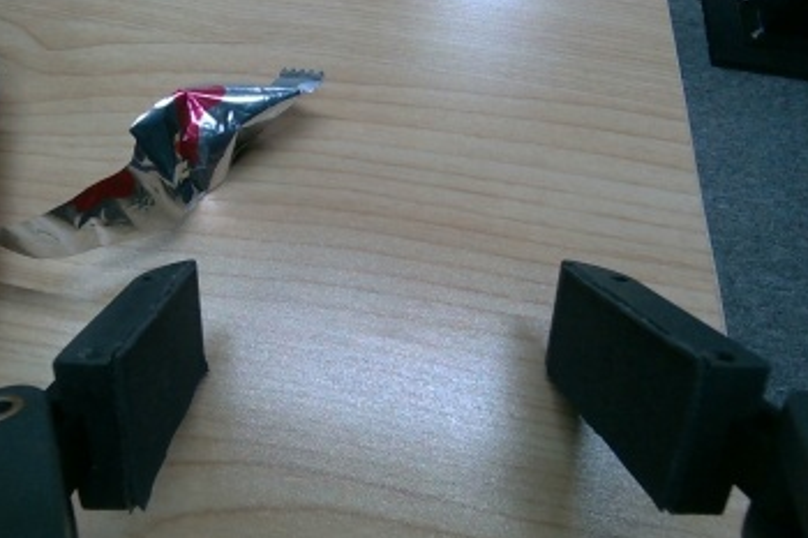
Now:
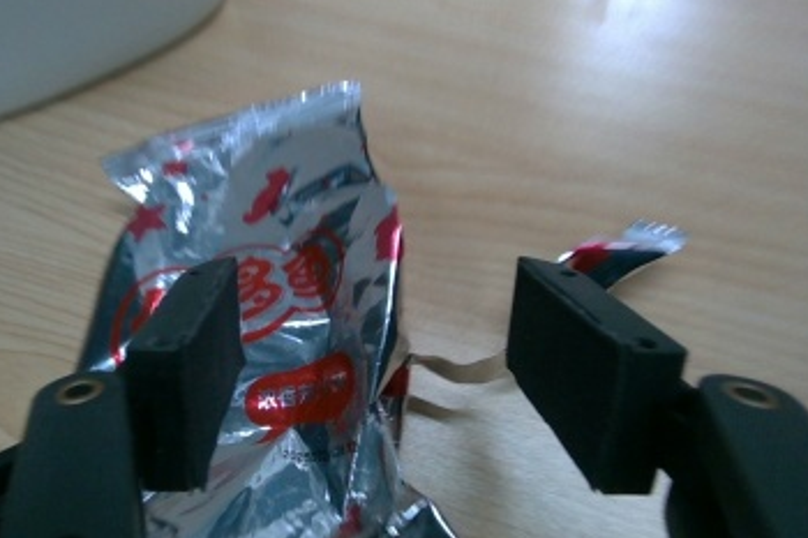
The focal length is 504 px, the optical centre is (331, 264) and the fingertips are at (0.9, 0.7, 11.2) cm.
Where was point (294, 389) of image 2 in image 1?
out of view
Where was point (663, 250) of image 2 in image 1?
[299, 91]
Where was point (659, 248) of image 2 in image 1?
[292, 88]
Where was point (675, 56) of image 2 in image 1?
out of view
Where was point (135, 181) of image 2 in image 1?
out of view
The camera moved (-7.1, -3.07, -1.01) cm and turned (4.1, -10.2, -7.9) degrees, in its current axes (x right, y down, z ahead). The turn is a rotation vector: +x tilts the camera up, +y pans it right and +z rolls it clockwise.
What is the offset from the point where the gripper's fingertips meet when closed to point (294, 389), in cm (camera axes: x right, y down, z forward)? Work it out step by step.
In image 1: out of view, so can't triangulate
Estimated depth ≈ 12.3 cm
Right of the camera = (x - centre x) * depth / focal length = (294 - 331) * 12.3 / 504 = -0.9 cm
Down from the camera = (y - centre y) * depth / focal length = (389 - 264) * 12.3 / 504 = 3.1 cm
Offset = (right, down, depth) - fingertips = (-0.9, 3.1, 12.3) - (0.9, 0.7, 11.2) = (-1.8, 2.4, 1.1) cm
If I closed now, would that point be between the fingertips? no
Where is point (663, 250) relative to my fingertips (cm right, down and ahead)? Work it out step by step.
In image 1: (299, 91)
Lens distortion: small
Corrected for the turn = (299, 91) rotated by (-4.1, 10.2, 7.9) degrees = (410, 133)
Disparity in x = 410 - 663 = -253 px
Pixels from centre = 410 - 331 = 79 px
Depth = (focal length * move right - pixels from centre * move ahead) / disparity = (504 * (-7.1) - 79 * (-1.01)) / (-253) = (-3578.4 - (-79.79)) / (-253) = -3498.61 / (-253) = 13.8 cm
Right of the camera = (x - centre x) * depth / focal length = (663 - 331) * 13.8 / 504 = 9.1 cm
Down from the camera = (y - centre y) * depth / focal length = (250 - 264) * 13.8 / 504 = -0.4 cm
Offset = (right, down, depth) - fingertips = (9.1, -0.4, 13.8) - (0.9, 0.7, 11.2) = (8.2, -1.1, 2.6) cm
If I closed now, would that point be between the fingertips? no
